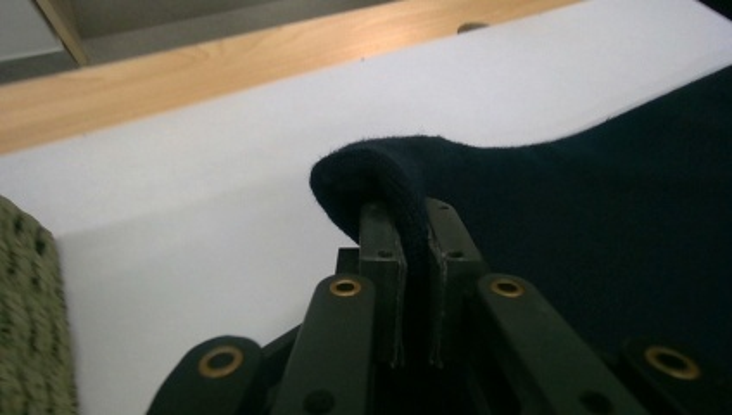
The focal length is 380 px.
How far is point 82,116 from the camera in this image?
0.883ft

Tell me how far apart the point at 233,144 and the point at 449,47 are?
0.661 ft

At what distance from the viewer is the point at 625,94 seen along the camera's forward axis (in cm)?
30.8

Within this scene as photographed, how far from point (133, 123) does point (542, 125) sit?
0.286 metres

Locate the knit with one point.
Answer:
[380,173]

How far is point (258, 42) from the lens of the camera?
0.335m

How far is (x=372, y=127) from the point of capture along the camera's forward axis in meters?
0.262

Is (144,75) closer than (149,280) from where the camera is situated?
No

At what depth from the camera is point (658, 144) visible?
0.860 feet

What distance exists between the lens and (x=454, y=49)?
0.321m

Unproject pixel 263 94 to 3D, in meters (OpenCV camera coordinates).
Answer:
(-0.075, -0.082, 0.270)

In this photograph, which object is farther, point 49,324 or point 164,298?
point 164,298

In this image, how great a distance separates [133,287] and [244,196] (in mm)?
74

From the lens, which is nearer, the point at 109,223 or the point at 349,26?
the point at 109,223

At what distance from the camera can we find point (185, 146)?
0.780ft

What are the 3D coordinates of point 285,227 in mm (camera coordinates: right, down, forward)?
(-46, 11, 213)

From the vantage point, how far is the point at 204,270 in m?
0.195

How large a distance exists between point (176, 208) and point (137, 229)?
0.89 inches
